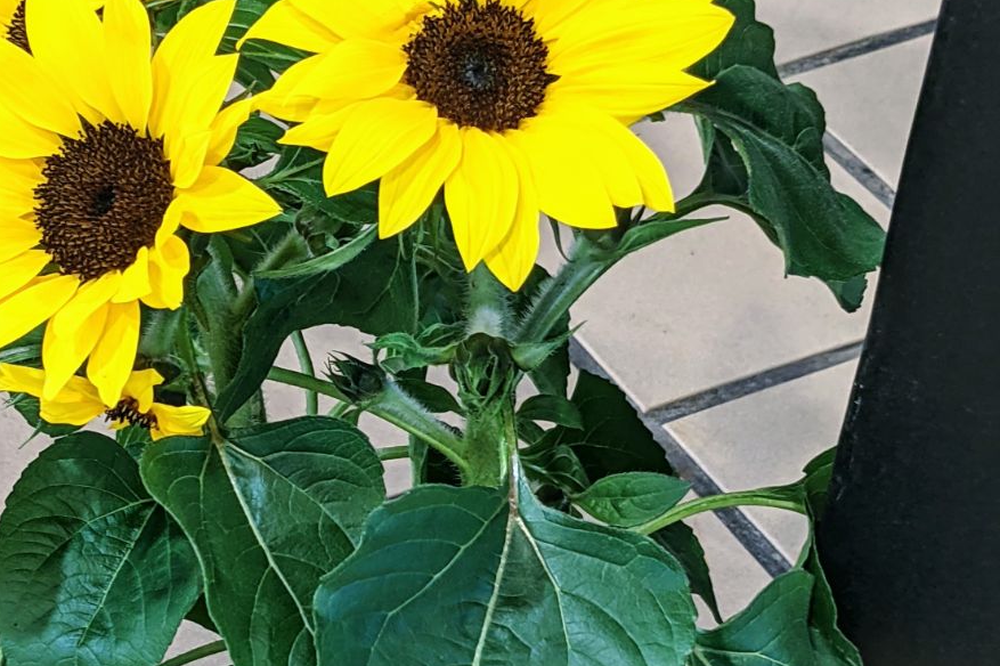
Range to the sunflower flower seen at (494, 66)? About 107.0 centimetres.
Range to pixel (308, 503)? About 117.4 centimetres.
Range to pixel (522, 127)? About 107.2 centimetres.
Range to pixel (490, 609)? About 112.7 centimetres.
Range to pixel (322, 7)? About 107.3 centimetres.
